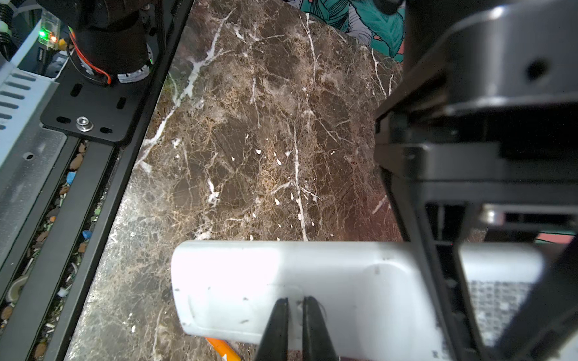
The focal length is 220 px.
Does the point at 148,120 or the point at 384,120 sit farther from the camera? -> The point at 148,120.
What's farther from the viewpoint: the point at 44,147 or the point at 48,291? -> The point at 44,147.
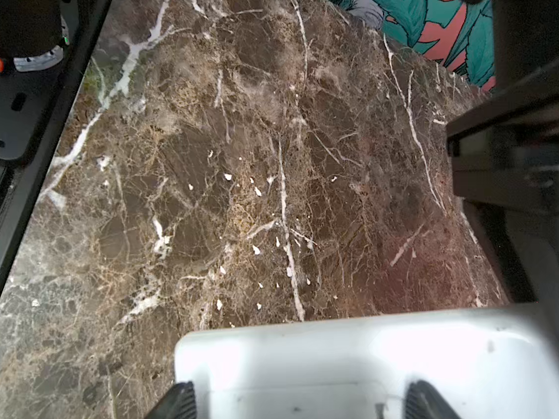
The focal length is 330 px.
Does the point at 238,408 or the point at 290,294 sit farther from the camera? -> The point at 290,294.
What's farther from the viewpoint: the point at 206,292 or the point at 437,265? -> The point at 437,265.
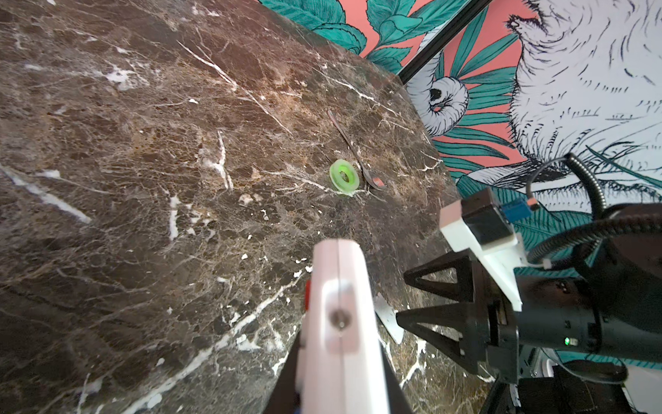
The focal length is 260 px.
Does the point at 270,31 or the point at 167,121 sit farther from the camera? -> The point at 270,31.
What's farther from the viewpoint: the point at 274,391 or the point at 458,217? -> The point at 458,217.
